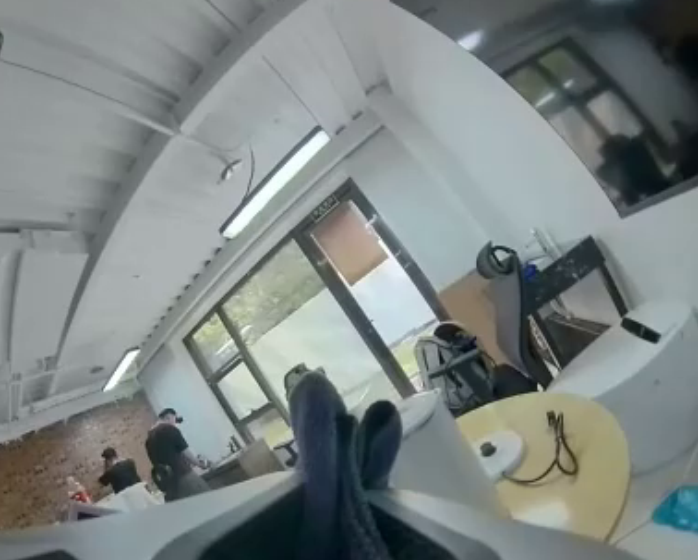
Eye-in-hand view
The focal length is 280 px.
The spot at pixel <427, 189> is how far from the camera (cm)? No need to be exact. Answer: Approximately 262 cm.
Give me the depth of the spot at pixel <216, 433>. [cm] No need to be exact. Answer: Approximately 329 cm.
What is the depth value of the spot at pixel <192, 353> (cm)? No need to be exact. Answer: Approximately 376 cm.
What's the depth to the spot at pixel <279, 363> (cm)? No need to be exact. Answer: Approximately 335 cm.
